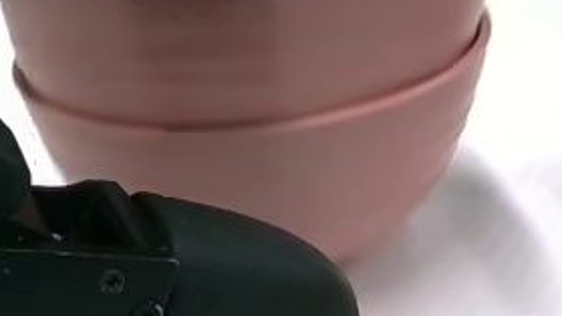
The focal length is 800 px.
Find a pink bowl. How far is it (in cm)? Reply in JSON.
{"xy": [299, 41], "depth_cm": 14.3}
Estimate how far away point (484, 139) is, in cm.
25.9
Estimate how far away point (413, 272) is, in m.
0.20
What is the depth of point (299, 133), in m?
0.15
